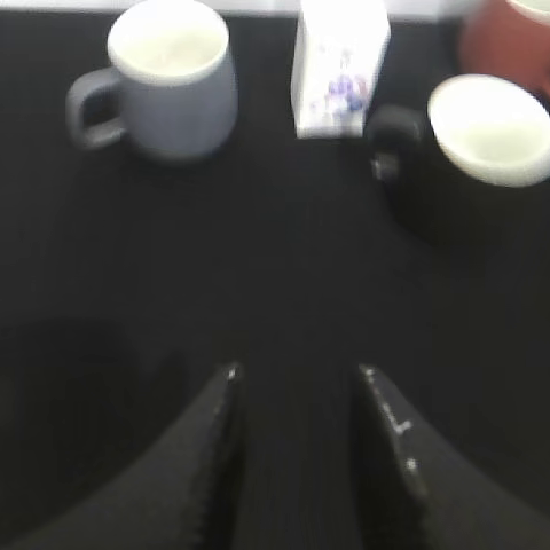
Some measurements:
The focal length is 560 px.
### To aim at the cup, where should the TCP go, across and up or down?
A. left by 0.122 m, up by 0.005 m B. right by 0.122 m, up by 0.005 m
B. right by 0.122 m, up by 0.005 m

### How far forward must the end effector still travel before its fingertips draw level with the cup?
A. 0.444 m B. 0.265 m C. 0.745 m D. 0.158 m
B. 0.265 m

